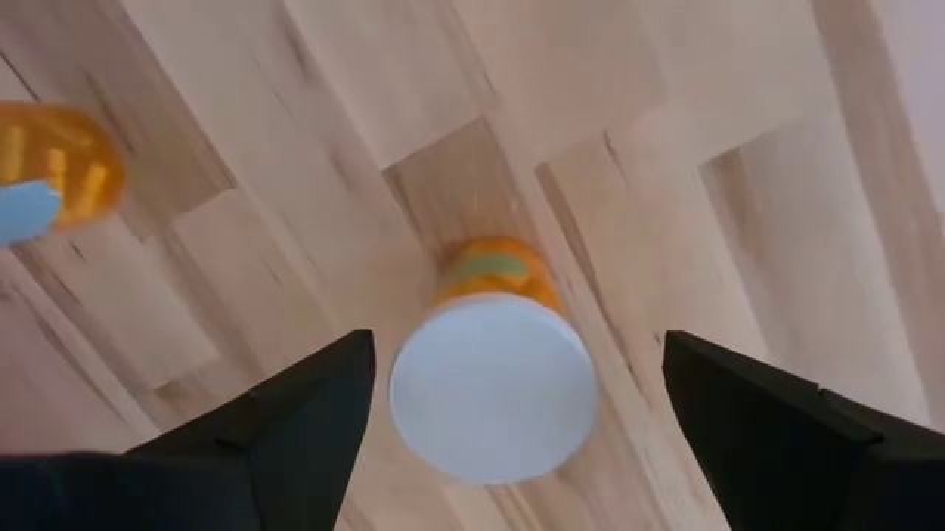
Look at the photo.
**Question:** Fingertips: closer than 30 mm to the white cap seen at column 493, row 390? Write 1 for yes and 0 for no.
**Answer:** 1

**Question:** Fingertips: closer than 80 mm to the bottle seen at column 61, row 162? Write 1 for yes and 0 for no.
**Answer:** 0

